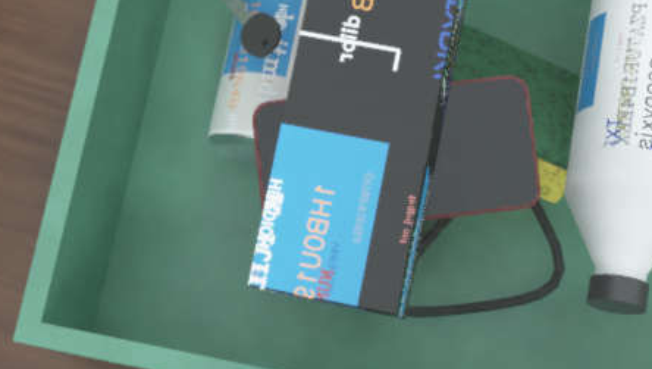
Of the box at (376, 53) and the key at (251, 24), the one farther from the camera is the key.
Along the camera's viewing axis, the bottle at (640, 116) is 67.7 cm out.
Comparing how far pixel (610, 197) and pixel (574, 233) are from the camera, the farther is pixel (574, 233).
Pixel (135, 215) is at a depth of 80.3 cm.
